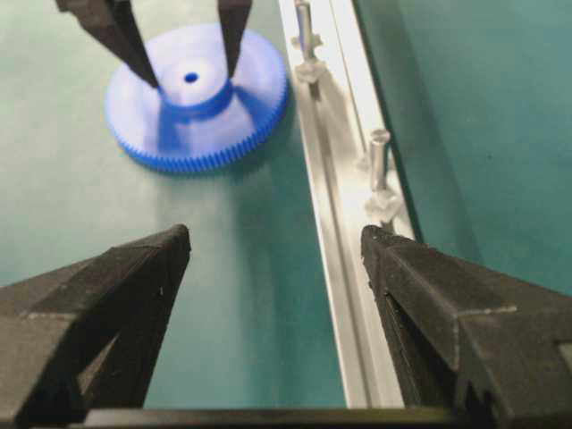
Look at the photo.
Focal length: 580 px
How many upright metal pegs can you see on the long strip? I can see two upright metal pegs.
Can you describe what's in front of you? A blue plastic gear is at the upper left, with the dark tips of another gripper around its raised center. To its right, a long silver metal strip with pegs runs across a dark green surface. My own two dark gripper fingers are in the foreground.
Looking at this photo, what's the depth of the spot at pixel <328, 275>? 37.5 centimeters
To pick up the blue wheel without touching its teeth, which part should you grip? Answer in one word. Hub
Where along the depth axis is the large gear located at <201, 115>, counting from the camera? 45.0 centimeters
